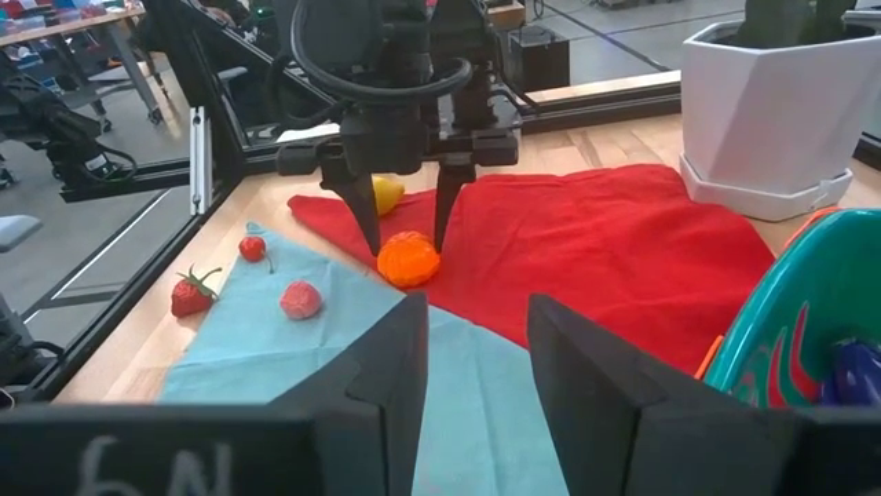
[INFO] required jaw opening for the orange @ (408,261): 4.9 centimetres
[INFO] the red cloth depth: 38.3 centimetres
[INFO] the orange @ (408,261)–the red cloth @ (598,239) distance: 16.4 centimetres
